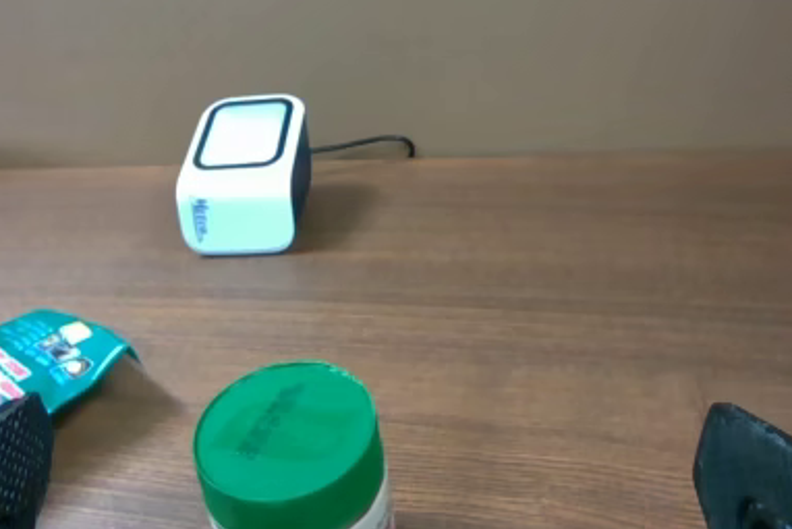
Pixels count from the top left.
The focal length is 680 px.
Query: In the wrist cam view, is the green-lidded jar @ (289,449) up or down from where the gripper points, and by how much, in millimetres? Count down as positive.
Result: +103
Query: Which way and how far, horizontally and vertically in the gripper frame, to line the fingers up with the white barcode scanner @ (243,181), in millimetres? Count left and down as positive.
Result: (+98, +132)
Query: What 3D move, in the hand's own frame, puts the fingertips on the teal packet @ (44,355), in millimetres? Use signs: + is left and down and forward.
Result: (+183, +167, +224)
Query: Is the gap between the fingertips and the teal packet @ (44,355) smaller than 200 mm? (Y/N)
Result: N
